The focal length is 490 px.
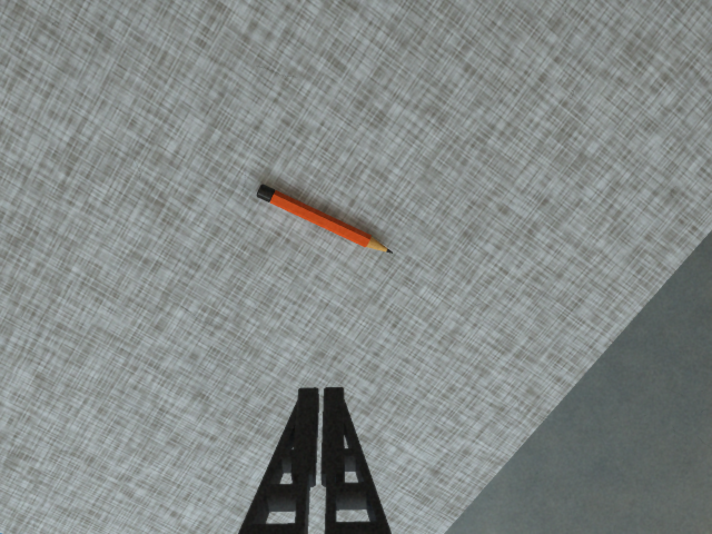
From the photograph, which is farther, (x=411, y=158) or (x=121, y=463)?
(x=121, y=463)

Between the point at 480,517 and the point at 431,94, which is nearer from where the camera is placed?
the point at 431,94

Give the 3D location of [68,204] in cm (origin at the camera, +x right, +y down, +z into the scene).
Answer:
(-21.6, -4.7, 37.0)

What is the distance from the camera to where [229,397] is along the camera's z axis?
422 mm

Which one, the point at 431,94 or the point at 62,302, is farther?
the point at 62,302

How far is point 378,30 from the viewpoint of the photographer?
1.133ft

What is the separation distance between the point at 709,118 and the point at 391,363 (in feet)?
1.020

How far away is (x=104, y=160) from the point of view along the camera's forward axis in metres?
0.362

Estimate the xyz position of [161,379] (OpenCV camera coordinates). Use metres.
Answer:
(-0.163, 0.095, 0.415)

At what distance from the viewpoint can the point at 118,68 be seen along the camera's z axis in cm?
34.5

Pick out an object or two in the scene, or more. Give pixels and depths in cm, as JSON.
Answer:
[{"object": "pencil", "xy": [319, 218], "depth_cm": 37.1}]

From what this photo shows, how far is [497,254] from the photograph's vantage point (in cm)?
39.7

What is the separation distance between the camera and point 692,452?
57.1 cm

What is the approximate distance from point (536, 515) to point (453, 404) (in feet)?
1.337

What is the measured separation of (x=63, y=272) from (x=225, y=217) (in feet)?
0.441

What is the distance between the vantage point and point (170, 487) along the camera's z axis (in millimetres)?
446

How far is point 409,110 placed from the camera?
14.25 inches

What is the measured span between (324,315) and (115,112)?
21.6 cm
